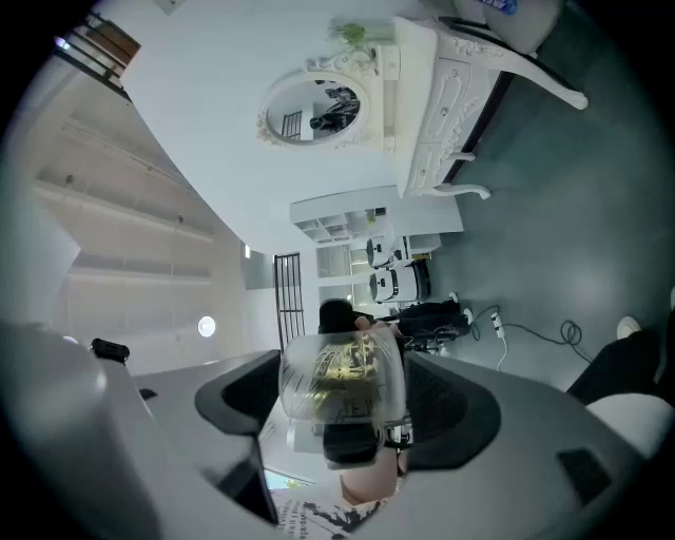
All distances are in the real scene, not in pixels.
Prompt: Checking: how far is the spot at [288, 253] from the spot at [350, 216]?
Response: 2.75 meters.

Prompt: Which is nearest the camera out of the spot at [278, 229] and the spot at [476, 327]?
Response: The spot at [476, 327].

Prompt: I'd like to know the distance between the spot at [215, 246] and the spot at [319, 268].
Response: 3.17 meters.

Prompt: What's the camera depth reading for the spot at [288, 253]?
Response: 4.23 meters.

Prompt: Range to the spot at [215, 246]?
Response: 3.98 meters.

